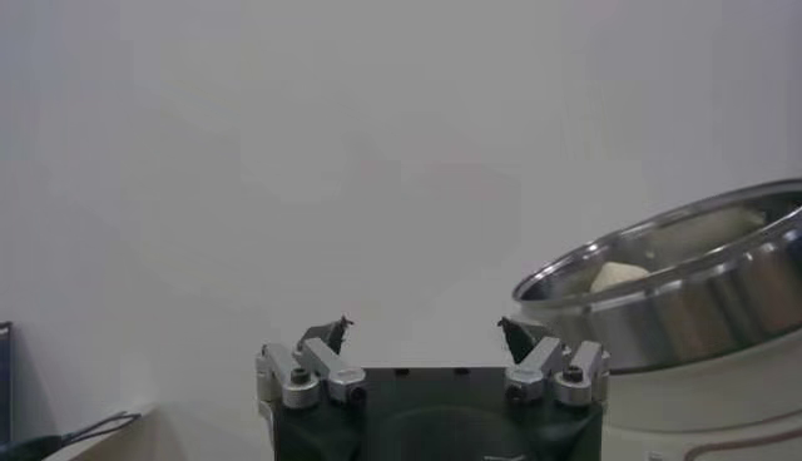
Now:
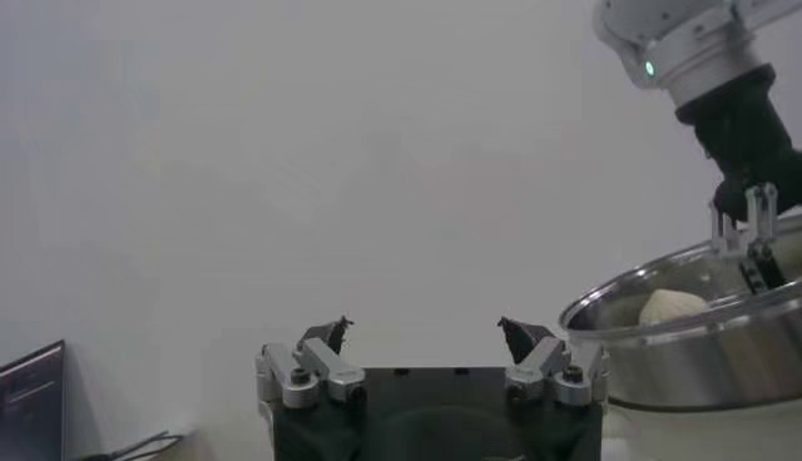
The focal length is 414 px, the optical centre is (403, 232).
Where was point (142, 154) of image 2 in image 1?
[92, 126]
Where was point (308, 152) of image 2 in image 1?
[270, 126]
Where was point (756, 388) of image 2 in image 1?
[685, 348]
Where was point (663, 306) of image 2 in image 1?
[611, 277]
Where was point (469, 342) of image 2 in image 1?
[431, 317]
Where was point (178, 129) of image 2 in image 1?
[132, 100]
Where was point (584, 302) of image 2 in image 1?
[539, 276]
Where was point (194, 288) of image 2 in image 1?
[152, 266]
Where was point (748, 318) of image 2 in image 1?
[680, 283]
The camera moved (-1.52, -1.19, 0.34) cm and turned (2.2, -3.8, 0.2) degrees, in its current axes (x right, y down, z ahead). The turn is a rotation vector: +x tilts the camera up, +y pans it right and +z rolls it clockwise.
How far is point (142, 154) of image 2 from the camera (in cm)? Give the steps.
Match in image 1: (92, 126)
Lens distortion: small
With the camera's turn undone = (92, 126) rotated by (-2.2, 3.8, -0.2) degrees = (135, 148)
Parallax in x = 135 − 142 = -7 px, too small to triangulate
Depth ≈ 72.8 cm
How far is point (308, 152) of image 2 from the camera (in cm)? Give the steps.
Match in image 1: (270, 126)
Lens distortion: small
With the camera's turn undone = (270, 126) rotated by (-2.2, 3.8, -0.2) degrees = (300, 145)
Parallax in x = 300 − 308 = -8 px, too small to triangulate
Depth ≈ 70.9 cm
